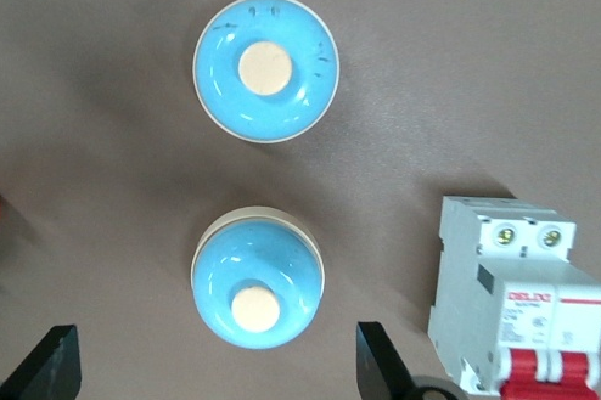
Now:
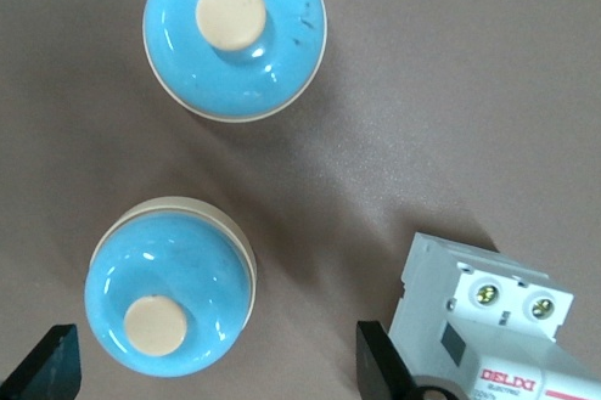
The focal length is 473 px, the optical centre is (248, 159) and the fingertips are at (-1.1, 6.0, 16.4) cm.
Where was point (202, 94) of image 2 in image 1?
[252, 127]
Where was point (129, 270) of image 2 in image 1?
[225, 272]
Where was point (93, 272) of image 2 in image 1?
[196, 280]
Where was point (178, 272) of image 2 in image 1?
[263, 266]
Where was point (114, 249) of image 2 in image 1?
[210, 259]
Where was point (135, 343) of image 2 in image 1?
[243, 325]
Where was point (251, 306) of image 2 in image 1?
[323, 281]
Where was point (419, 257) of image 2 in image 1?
[449, 216]
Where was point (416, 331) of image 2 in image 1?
[458, 275]
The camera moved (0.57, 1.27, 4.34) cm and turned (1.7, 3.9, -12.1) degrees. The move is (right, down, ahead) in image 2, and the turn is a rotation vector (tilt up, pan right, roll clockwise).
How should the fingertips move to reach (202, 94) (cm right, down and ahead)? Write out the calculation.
In image 1: (252, 127)
Lens distortion: small
Without the rotation = (252, 127) rotated by (-1.7, -3.9, 12.1) degrees = (225, 139)
Parallax in y = 139 - 94 = 45 px
Pixels from centre = 139 - 159 = -20 px
Depth = (focal length * move down - pixels from centre * move ahead) / parallax = (473 * 1.27 - (-20) * 4.34) / 45 = (600.71 - (-86.8)) / 45 = 687.51 / 45 = 15.3 cm
Right of the camera = (x - centre x) * depth / focal length = (202 - 248) * 15.3 / 473 = -1.5 cm
Down from the camera = (y - centre y) * depth / focal length = (94 - 159) * 15.3 / 473 = -2.1 cm
Offset = (right, down, depth) - fingertips = (-1.5, -2.1, 15.3) - (-1.1, 6.0, 16.4) = (-0.4, -8.1, -1.1) cm
If I closed now, would that point be between the fingertips? no
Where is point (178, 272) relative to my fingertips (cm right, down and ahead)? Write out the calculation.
In image 1: (263, 266)
Lens distortion: small
Without the rotation = (263, 266) rotated by (-1.7, -3.9, 12.1) degrees = (207, 278)
Parallax in x = 207 - 178 = 29 px
Pixels from centre = 207 - 248 = -41 px
Depth = (focal length * move right - pixels from centre * move ahead) / parallax = (473 * 0.57 - (-41) * 4.34) / 29 = (269.61 - (-177.94)) / 29 = 447.55 / 29 = 15.4 cm
Right of the camera = (x - centre x) * depth / focal length = (178 - 248) * 15.4 / 473 = -2.3 cm
Down from the camera = (y - centre y) * depth / focal length = (272 - 159) * 15.4 / 473 = 3.7 cm
Offset = (right, down, depth) - fingertips = (-2.3, 3.7, 15.4) - (-1.1, 6.0, 16.4) = (-1.2, -2.3, -1.0) cm
If I closed now, would that point be between the fingertips? no
